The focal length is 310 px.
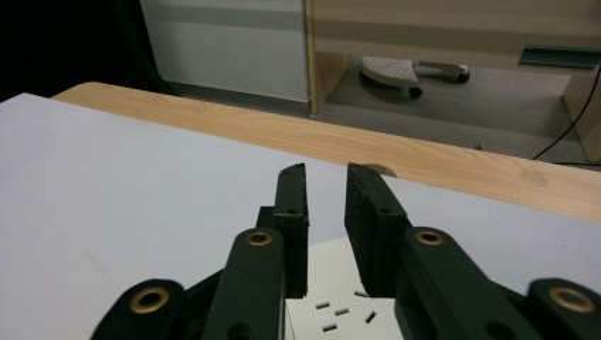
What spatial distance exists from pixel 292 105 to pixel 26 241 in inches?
53.87

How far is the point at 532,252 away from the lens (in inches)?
8.58

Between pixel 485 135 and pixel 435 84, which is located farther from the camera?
pixel 435 84

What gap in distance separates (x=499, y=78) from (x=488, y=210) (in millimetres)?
1939

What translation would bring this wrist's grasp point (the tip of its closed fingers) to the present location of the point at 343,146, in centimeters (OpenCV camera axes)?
(4.2, -3.4, 24.9)

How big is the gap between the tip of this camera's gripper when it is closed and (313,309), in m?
0.093

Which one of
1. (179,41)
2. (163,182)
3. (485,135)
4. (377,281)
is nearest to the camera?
(377,281)

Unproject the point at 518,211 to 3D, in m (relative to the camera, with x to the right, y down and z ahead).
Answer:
(0.176, 0.034, 0.246)

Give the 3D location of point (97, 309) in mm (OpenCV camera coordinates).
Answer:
(-136, 94, 205)

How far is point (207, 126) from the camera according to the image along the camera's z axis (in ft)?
1.351

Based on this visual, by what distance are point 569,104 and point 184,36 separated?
6.403 feet

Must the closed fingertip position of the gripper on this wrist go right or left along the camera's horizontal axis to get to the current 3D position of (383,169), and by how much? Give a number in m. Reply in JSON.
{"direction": "right", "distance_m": 0.080}

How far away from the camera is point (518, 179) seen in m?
0.304

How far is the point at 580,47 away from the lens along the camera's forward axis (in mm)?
1031

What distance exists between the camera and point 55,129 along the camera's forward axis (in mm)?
392

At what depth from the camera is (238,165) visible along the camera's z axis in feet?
1.028

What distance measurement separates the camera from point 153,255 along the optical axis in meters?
0.235

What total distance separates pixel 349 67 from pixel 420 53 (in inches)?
30.68

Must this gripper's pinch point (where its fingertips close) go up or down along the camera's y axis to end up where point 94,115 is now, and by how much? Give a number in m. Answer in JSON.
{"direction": "up", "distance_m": 0.080}

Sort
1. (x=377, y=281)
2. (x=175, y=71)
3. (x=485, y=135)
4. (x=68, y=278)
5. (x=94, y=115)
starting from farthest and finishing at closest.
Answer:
(x=175, y=71) → (x=485, y=135) → (x=94, y=115) → (x=68, y=278) → (x=377, y=281)

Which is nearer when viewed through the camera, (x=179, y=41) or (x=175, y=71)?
(x=179, y=41)

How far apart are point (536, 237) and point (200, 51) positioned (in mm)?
1613

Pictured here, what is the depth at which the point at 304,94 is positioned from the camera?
1499mm

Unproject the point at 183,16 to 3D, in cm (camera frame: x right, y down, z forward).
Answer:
(-55.0, -72.6, 144.8)

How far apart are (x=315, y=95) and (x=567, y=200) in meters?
1.306

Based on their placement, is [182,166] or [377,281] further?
[182,166]

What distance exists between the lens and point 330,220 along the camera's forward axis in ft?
0.827
